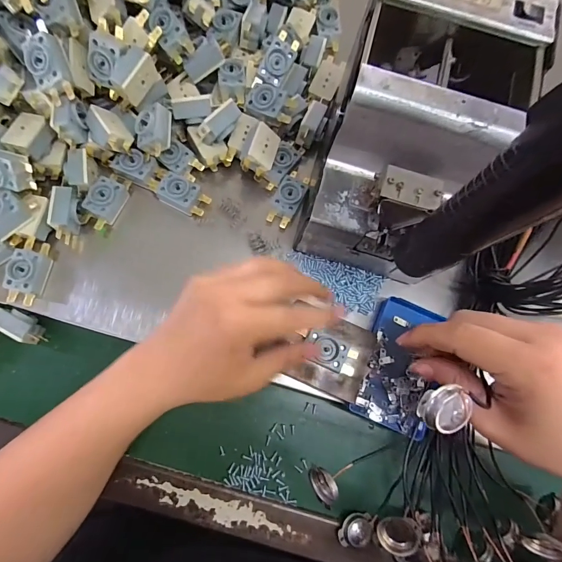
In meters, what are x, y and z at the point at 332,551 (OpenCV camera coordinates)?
(0.046, 0.245, 0.298)

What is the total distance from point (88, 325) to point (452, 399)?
0.30 metres

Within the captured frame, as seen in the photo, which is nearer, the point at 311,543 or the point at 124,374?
the point at 124,374

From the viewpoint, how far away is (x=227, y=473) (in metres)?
0.31

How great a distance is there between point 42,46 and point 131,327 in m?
0.24

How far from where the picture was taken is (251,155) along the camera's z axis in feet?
1.04

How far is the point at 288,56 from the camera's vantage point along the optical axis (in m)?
0.35

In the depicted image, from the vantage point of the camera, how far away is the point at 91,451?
245 mm

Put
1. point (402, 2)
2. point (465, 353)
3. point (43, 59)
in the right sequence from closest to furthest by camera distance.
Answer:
point (465, 353), point (402, 2), point (43, 59)

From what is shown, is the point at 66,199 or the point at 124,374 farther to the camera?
the point at 66,199

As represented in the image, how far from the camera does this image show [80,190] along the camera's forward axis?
0.31 m

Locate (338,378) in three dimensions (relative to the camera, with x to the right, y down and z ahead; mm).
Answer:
(49, 85, 294)

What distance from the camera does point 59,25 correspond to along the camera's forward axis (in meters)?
0.29

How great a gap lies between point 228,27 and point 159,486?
44.1cm

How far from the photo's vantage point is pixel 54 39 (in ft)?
0.93

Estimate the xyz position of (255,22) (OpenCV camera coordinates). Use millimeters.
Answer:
(-26, -250, 349)

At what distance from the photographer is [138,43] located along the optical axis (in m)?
0.31

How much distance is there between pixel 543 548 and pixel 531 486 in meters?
0.12

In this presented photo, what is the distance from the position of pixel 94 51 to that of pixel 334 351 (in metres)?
0.33

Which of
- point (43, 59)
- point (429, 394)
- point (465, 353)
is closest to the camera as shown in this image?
point (429, 394)

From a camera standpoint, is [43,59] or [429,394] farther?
[43,59]

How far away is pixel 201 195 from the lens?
13.35 inches

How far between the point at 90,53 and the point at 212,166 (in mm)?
134
